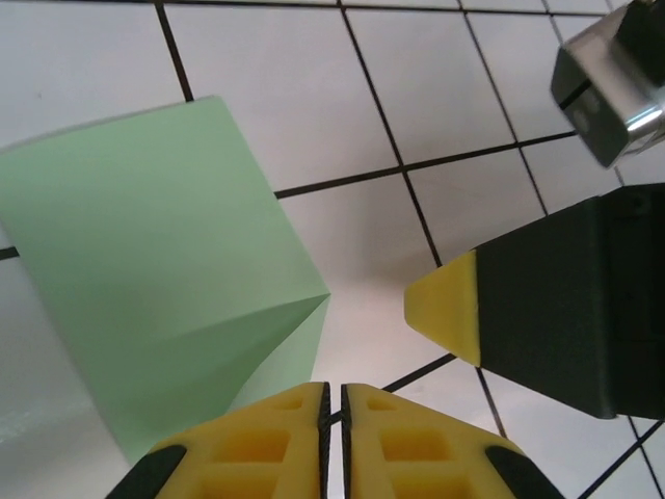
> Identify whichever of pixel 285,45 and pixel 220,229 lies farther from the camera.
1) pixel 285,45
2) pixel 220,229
1)
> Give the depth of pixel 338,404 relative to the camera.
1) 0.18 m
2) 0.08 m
1)
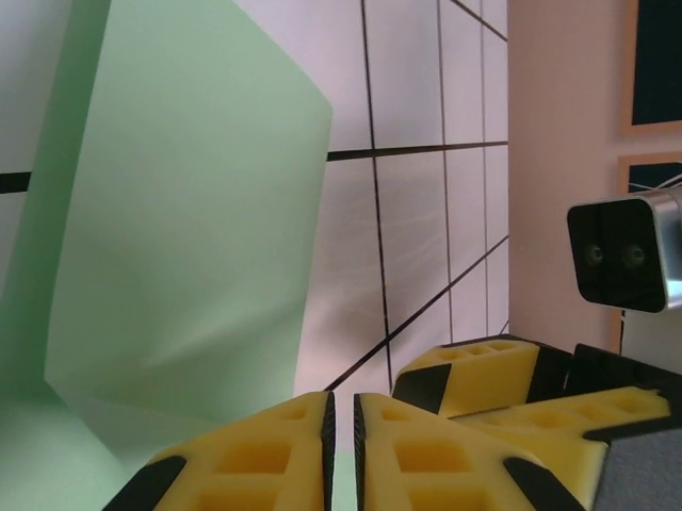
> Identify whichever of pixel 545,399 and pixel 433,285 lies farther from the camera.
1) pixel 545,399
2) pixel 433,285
2)
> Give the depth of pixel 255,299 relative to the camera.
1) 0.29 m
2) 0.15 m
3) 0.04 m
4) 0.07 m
2)
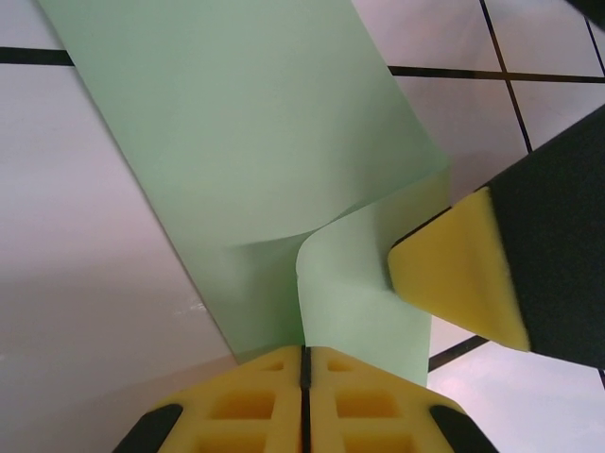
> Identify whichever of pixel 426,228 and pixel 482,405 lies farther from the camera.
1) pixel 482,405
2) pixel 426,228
1)
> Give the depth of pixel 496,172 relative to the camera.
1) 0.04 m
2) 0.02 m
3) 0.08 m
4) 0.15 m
4)
